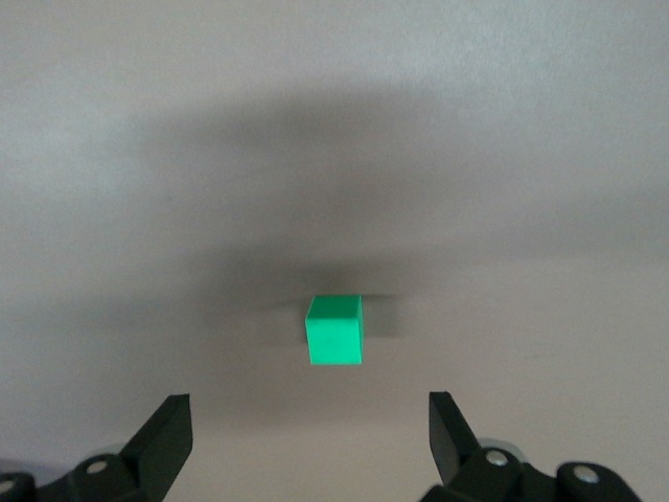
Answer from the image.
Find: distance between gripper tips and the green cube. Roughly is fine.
0.10 m
